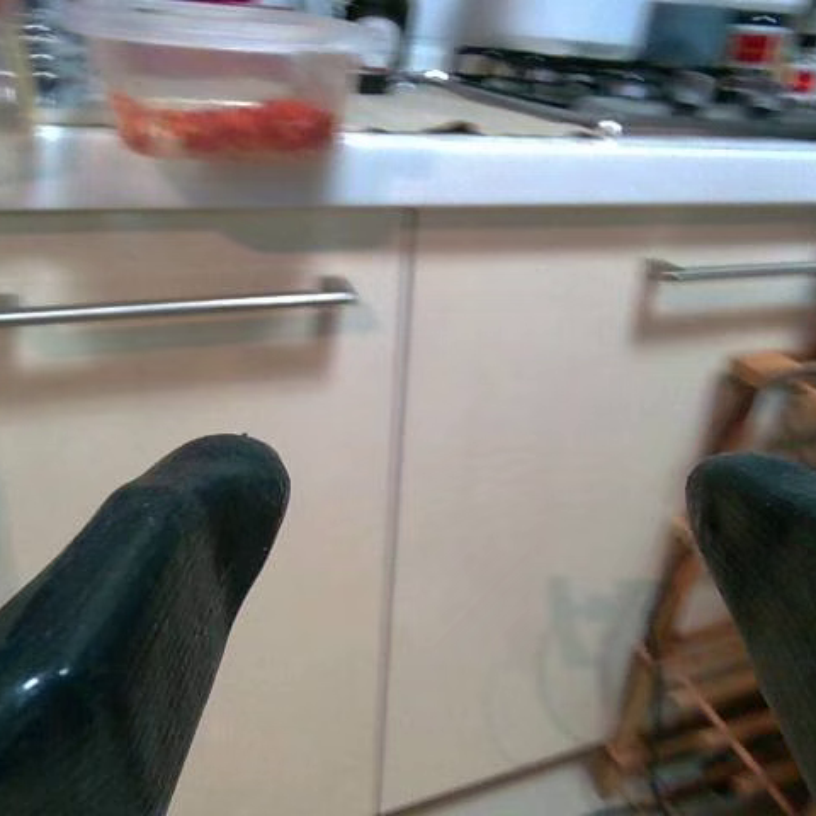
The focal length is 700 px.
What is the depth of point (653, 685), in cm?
77.2
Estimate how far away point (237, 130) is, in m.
0.340
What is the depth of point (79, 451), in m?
0.443
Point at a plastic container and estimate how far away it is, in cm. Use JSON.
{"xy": [247, 101], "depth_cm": 33.8}
